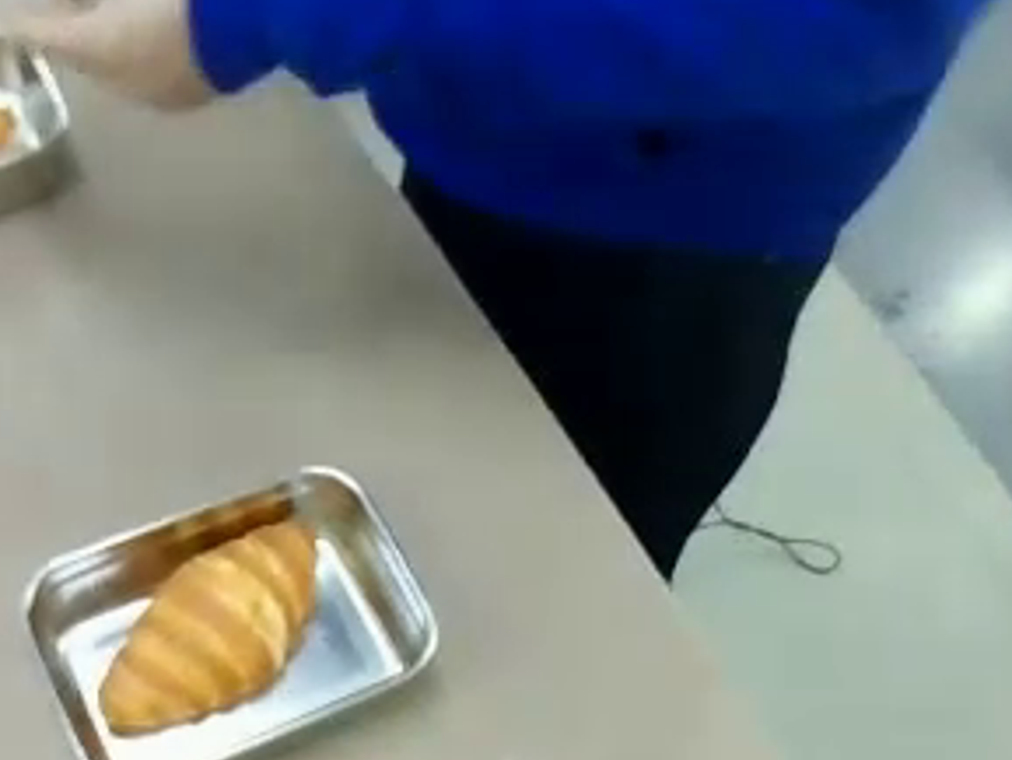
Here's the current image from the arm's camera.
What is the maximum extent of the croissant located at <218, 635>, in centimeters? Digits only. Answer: 11.5
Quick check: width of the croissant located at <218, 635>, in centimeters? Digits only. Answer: 7.5
